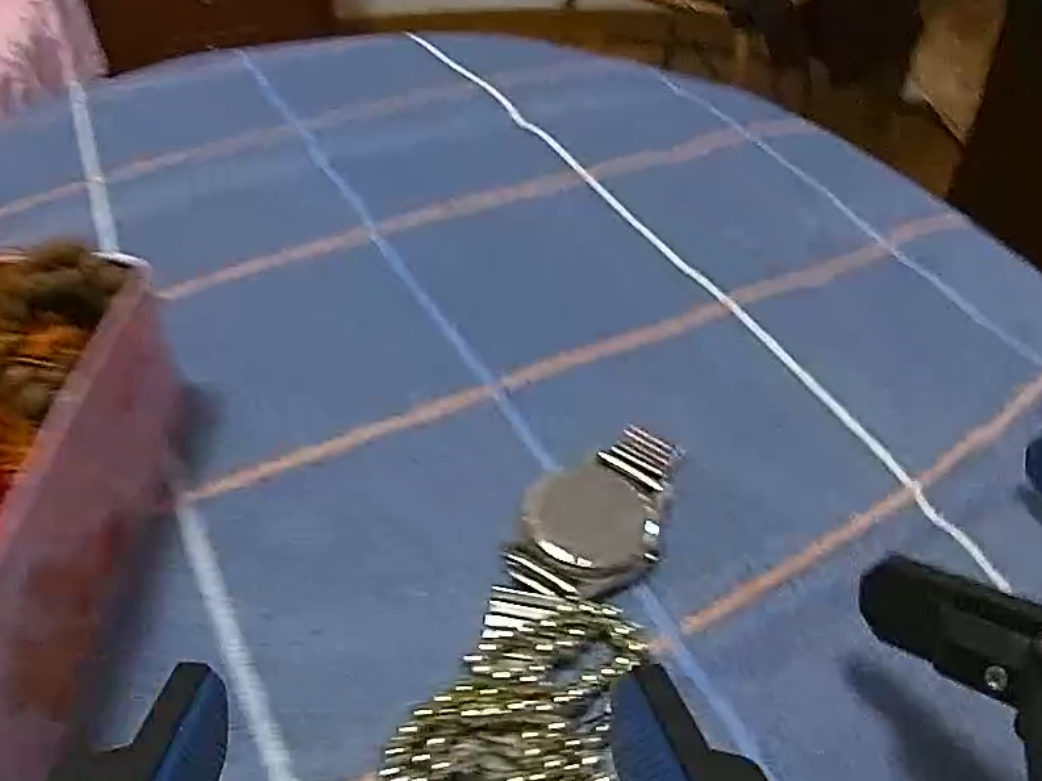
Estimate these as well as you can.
Is the blue checked cloth at (409,309) to the right of the silver watch or to the left of it, in the image? Left
Estimate the width of the silver watch: is it below 0.073 m? Yes
As the frame is displayed, does the blue checked cloth at (409,309) sit down or up from the silver watch? Up
